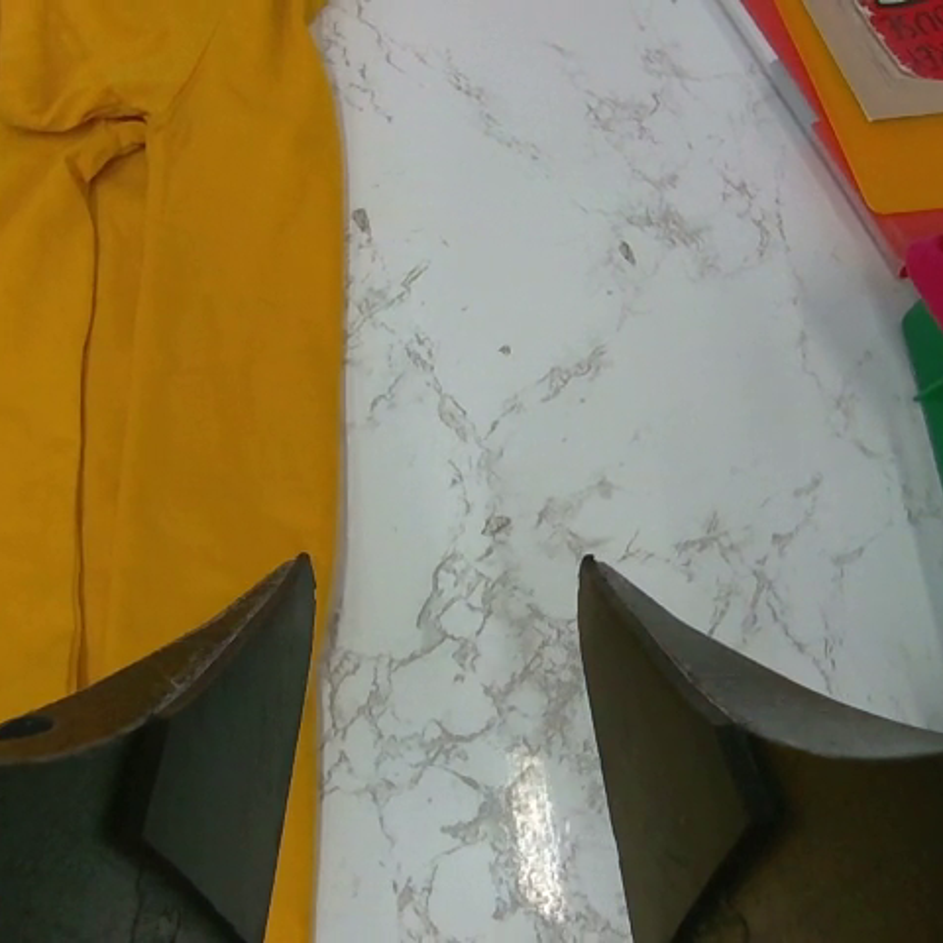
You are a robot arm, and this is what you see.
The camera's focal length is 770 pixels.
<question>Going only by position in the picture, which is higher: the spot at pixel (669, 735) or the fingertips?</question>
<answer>The fingertips.</answer>
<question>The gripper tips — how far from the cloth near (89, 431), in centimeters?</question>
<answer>About 23.2 centimeters.</answer>
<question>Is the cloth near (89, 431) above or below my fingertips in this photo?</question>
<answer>Above.</answer>
